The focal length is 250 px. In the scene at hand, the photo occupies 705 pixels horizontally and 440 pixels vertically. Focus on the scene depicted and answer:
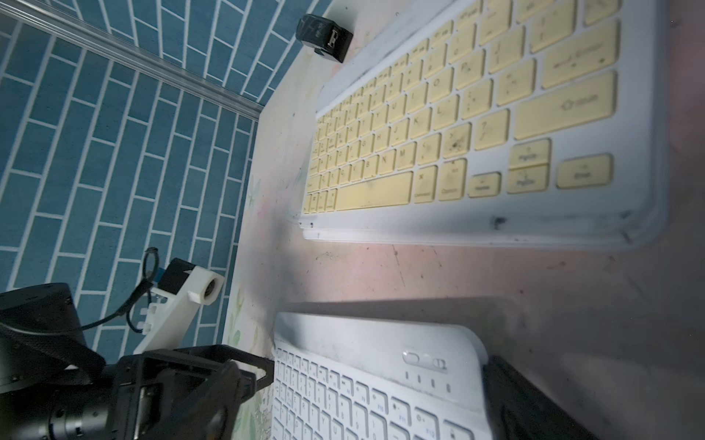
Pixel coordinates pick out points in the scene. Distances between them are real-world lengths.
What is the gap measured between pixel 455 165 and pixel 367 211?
0.225 feet

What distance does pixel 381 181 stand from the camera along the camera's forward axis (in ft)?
0.54

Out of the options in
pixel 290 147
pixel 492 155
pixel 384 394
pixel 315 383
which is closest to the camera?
pixel 492 155

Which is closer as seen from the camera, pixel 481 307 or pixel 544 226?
pixel 544 226

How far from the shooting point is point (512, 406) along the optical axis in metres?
0.08

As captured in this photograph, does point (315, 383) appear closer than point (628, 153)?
No

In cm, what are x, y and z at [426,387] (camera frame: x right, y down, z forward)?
(3.3, 7.0, 11.6)

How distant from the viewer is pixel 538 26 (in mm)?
100

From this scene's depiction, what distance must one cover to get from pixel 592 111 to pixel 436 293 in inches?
3.78

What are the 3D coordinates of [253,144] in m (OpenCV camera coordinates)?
(-0.278, -0.210, 0.673)

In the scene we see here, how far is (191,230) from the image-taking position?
570 millimetres

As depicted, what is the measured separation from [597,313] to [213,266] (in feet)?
2.17

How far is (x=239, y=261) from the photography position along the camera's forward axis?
53.8 centimetres

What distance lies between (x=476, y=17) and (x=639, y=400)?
0.522 feet

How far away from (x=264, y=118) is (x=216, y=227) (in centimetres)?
27.1

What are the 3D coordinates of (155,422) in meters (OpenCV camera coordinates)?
(-0.135, 0.123, 0.167)

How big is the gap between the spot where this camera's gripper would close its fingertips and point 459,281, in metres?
0.07

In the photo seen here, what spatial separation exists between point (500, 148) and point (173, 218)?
0.65m

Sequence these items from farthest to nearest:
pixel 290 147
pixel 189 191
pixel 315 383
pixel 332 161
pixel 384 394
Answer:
1. pixel 189 191
2. pixel 290 147
3. pixel 332 161
4. pixel 315 383
5. pixel 384 394

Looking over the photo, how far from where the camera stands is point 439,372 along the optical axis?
0.11 m

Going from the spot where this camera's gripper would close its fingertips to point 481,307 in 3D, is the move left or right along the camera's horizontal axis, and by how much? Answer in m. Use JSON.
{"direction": "right", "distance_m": 0.059}

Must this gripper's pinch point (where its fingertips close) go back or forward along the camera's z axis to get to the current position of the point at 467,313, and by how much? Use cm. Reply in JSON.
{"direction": "forward", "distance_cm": 2.7}

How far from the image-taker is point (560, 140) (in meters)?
0.09

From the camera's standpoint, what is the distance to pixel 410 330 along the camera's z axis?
0.13m

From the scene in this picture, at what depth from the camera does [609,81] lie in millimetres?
80

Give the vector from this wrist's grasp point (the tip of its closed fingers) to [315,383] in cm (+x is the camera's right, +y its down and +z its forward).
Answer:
(-3.2, 6.6, 10.3)

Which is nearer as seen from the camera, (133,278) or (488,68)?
(488,68)
